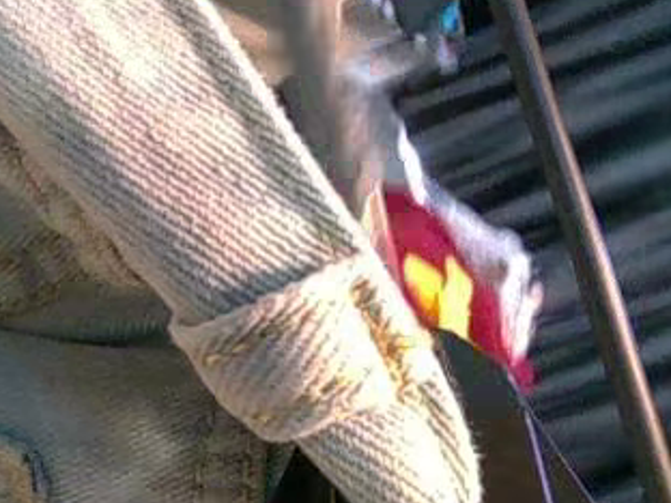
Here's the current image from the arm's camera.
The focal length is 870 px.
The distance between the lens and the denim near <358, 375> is 2.7 inches.
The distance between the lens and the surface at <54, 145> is 2.7 inches.
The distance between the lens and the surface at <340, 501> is 2.8 inches.
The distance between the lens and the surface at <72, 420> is 3.7 inches.
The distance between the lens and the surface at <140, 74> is 2.7 inches.
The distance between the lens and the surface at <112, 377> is 3.7 inches.
